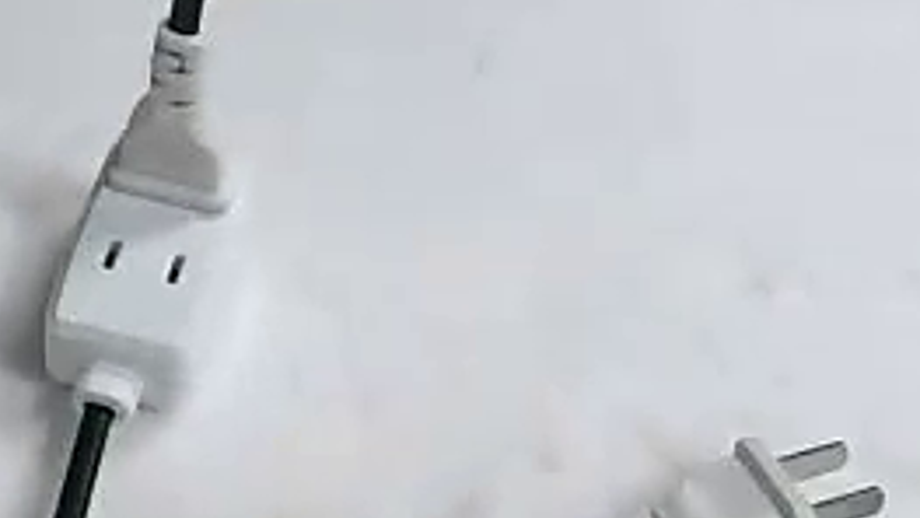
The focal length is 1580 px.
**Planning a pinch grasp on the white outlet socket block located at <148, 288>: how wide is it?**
3.3 cm

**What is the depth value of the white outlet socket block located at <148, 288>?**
27.7 cm

